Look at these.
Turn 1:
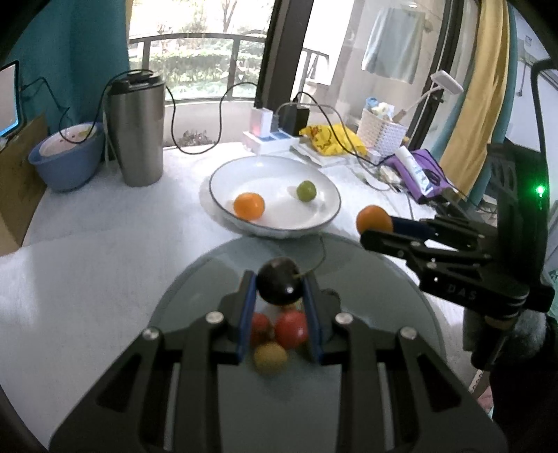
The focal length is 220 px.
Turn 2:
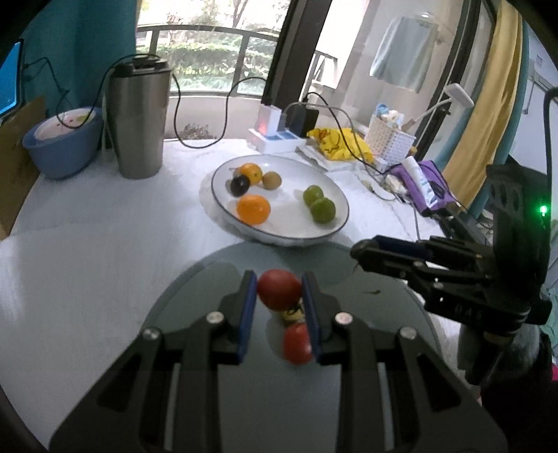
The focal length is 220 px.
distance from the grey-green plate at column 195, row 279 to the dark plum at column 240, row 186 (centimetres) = 12.7
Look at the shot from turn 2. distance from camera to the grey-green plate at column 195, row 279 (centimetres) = 17.9
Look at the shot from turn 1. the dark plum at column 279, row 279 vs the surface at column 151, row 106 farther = surface at column 151, row 106
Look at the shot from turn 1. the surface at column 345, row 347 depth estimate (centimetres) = 6.5
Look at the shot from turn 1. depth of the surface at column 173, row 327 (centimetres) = 15.1
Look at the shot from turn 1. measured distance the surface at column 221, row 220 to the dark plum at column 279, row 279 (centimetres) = 16.9
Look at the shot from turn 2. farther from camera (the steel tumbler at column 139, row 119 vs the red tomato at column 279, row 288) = steel tumbler
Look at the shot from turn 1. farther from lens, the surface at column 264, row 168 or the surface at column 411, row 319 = surface at column 264, row 168
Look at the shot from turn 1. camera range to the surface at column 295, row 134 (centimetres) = 44.0
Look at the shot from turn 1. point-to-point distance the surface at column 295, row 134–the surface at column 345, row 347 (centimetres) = 44.7
